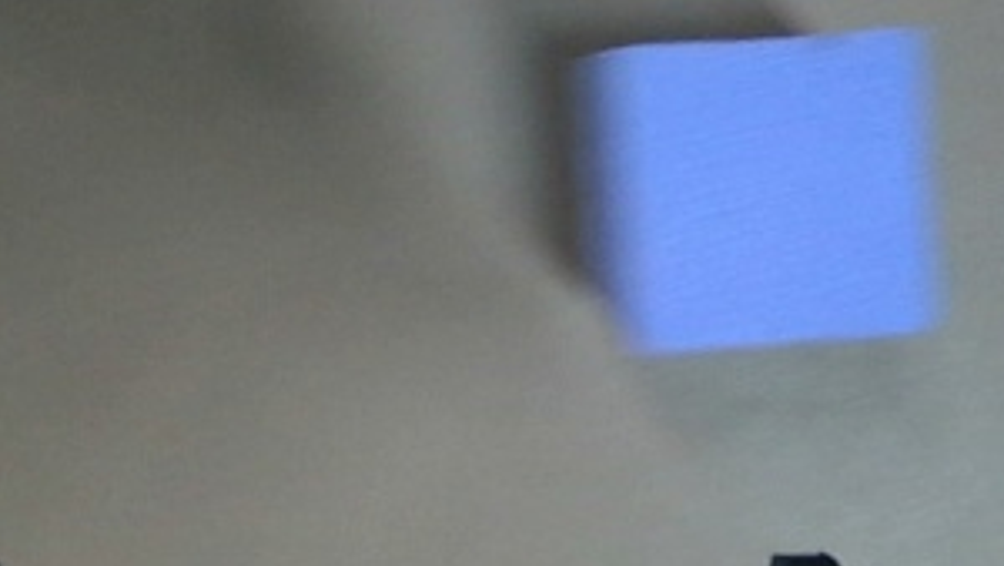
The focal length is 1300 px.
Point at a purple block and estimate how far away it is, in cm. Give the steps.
Pixel: (754, 172)
Opposite edges: (749, 41), (769, 342)
Apparent size = √((769 − 749)² + (342 − 41)²) = 302 px
Actual size ≈ 5.8 cm
Depth = focal length × actual size / apparent size = 1300 × 5.8 / 302 = 25.0 cm
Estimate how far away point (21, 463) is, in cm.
30.2
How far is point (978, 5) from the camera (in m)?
0.311
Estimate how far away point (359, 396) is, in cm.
30.6
